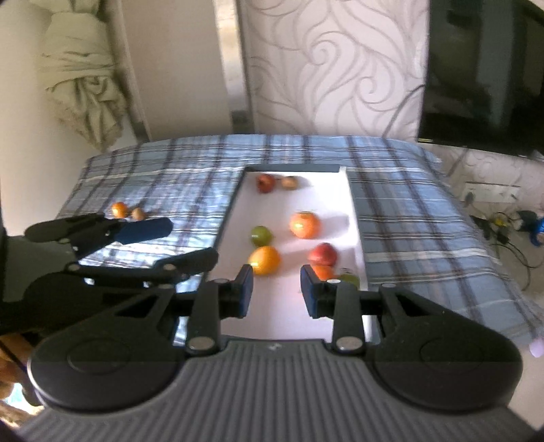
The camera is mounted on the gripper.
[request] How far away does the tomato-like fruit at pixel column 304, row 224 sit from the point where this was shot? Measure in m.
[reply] 0.326 m
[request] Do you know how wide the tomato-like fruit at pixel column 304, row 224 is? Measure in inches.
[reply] 1.7 in
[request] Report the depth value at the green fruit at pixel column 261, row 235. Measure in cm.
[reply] 32.7 cm
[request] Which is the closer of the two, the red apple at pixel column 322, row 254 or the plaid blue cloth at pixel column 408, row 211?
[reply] The red apple
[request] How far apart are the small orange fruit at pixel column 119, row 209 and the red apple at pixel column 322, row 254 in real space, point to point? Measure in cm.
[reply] 37.2 cm
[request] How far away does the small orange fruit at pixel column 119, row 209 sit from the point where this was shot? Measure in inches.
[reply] 16.1 in
